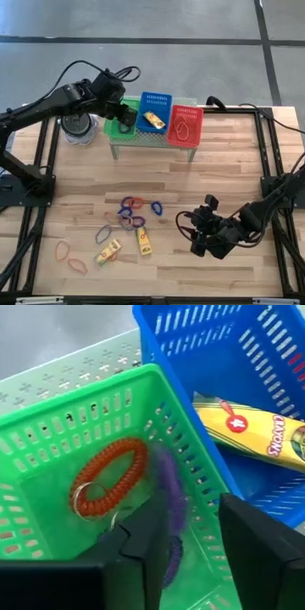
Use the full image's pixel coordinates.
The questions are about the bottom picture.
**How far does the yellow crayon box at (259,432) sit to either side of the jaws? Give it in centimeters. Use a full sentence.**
The side offset from the fingertips to the yellow crayon box at (259,432) works out to 5.3 centimeters to the right.

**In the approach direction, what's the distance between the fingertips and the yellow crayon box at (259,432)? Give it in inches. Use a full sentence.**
Projected onto the approach axis, the distance from the fingertips to the yellow crayon box at (259,432) comes to 3.5 inches.

